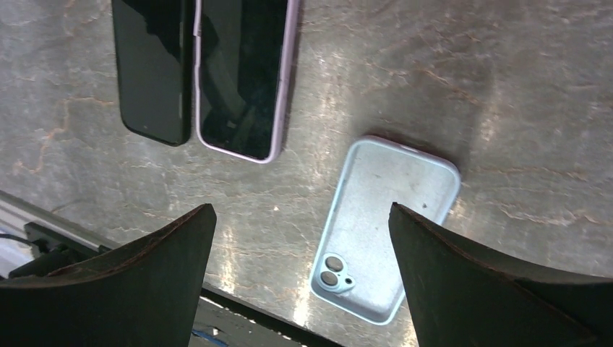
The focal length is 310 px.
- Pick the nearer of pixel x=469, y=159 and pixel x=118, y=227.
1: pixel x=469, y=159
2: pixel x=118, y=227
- 1
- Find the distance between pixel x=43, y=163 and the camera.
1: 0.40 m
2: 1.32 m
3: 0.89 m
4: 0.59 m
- 1
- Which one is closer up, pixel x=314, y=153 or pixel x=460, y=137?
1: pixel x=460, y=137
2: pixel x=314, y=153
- 1
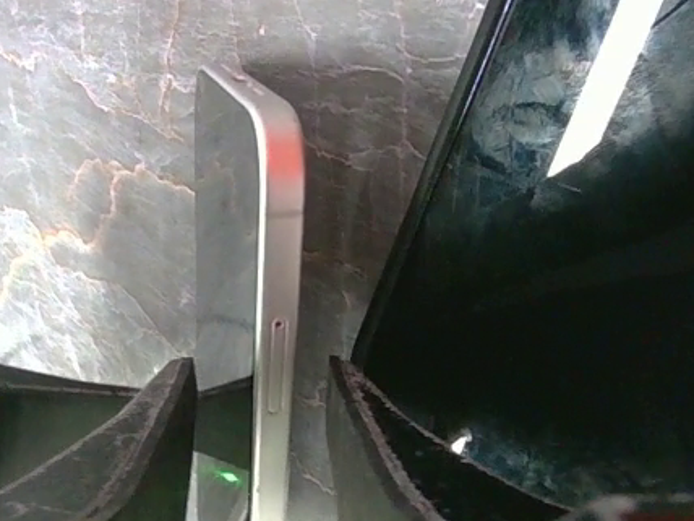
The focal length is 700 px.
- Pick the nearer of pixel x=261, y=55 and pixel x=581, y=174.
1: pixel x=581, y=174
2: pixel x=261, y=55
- 1
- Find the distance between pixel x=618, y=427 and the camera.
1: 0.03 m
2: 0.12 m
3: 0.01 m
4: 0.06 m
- 2
